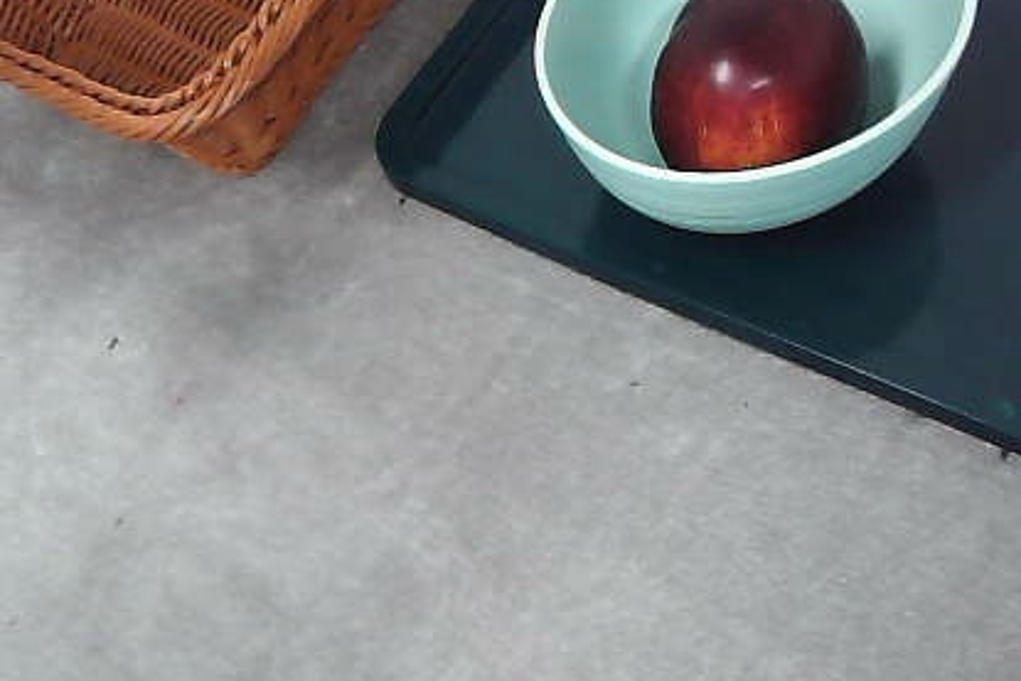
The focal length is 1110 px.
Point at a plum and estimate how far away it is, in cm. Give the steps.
Location: (761, 67)
Edges: (658, 68), (862, 68)
Size in the image = 862 - 658 = 204 px
Physical size ≈ 5.7 cm
Depth = focal length * physical size / size in the image = 1110 * 5.7 / 204 = 31.0 cm
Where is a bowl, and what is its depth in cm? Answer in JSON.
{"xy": [601, 114], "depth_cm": 35.8}
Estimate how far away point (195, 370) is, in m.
0.405
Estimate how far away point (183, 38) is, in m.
0.472
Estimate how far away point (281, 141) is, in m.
0.434
